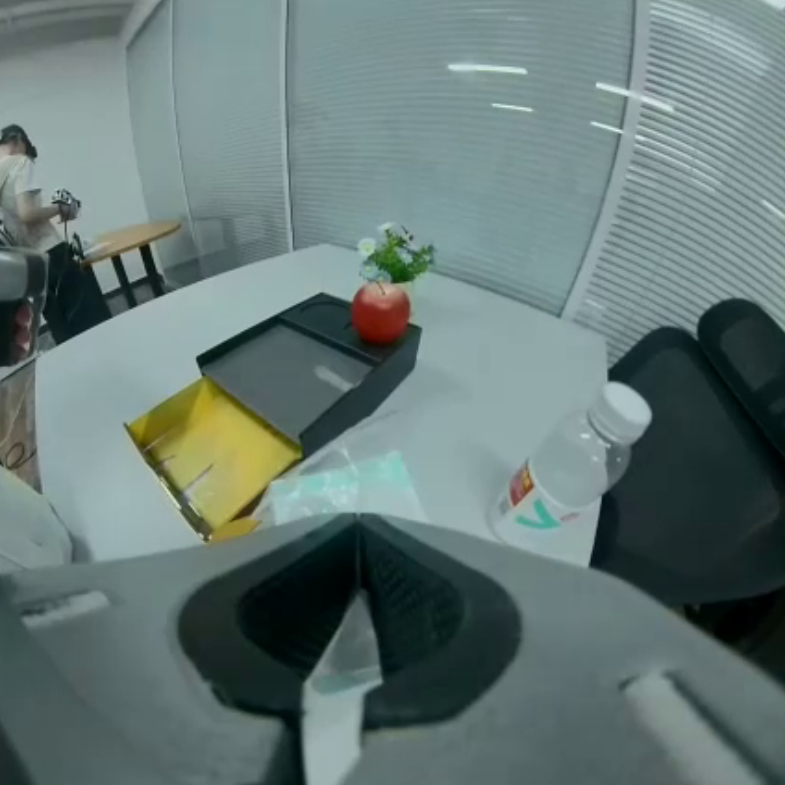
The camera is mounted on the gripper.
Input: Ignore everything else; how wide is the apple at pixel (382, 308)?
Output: 75 millimetres.
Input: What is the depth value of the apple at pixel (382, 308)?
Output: 337 millimetres.
